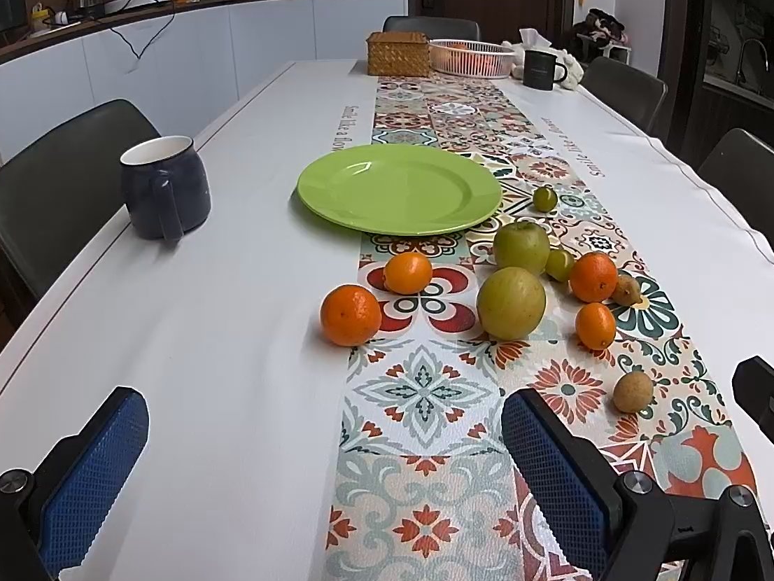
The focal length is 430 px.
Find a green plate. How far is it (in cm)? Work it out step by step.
Pixel: (400, 190)
Edge pixels: (297, 185), (502, 194)
Apparent size = sqrt((502 - 297)^2 + (194 - 185)^2) = 205 px
Real size: about 21.9 cm
Depth = focal length * real size / apparent size = 430 * 21.9 / 205 = 45.9 cm
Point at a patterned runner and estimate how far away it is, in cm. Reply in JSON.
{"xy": [421, 494], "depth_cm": 20.2}
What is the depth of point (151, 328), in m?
0.317
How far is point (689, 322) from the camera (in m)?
0.276
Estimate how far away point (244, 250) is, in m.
0.397
